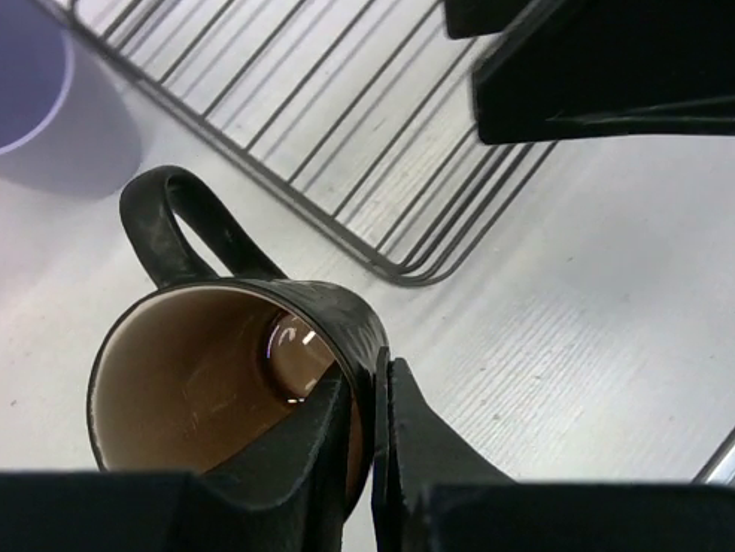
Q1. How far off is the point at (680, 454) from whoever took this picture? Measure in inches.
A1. 12.6 in

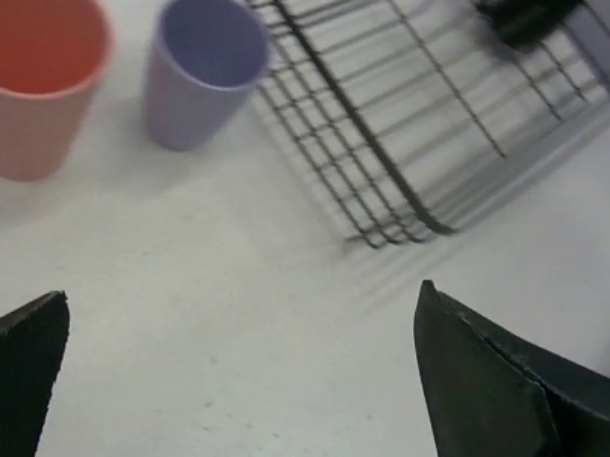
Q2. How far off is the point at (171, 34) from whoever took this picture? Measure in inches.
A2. 15.5 in

